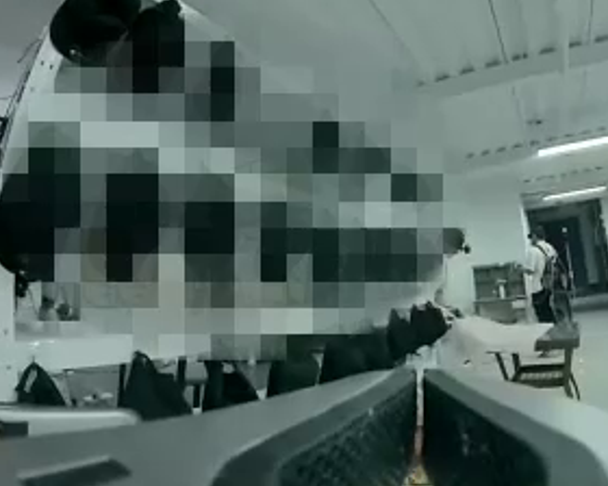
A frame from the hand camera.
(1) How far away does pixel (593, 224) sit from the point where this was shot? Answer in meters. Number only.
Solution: 3.48
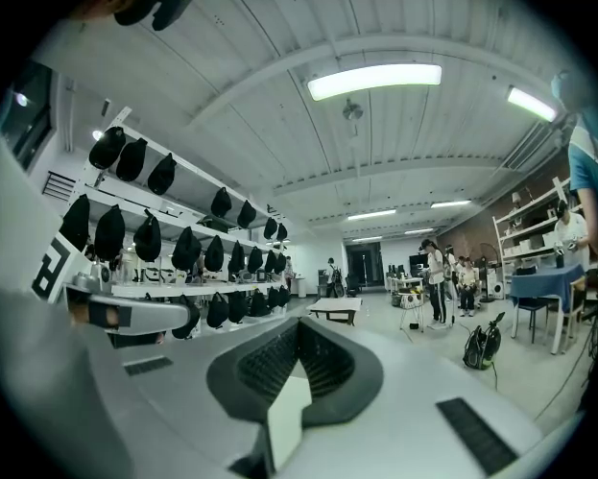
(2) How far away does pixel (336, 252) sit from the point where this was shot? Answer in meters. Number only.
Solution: 4.49
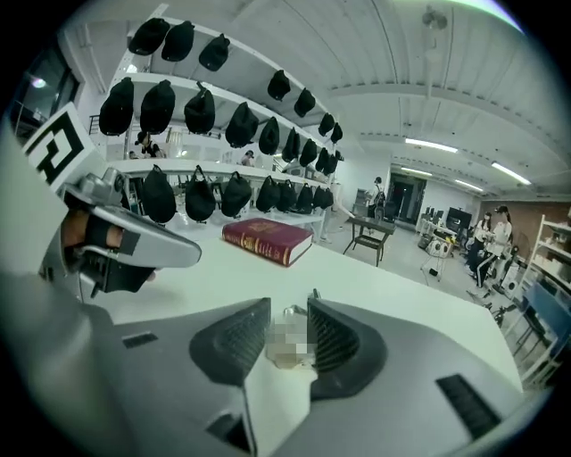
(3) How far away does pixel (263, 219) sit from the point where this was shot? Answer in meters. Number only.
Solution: 0.47
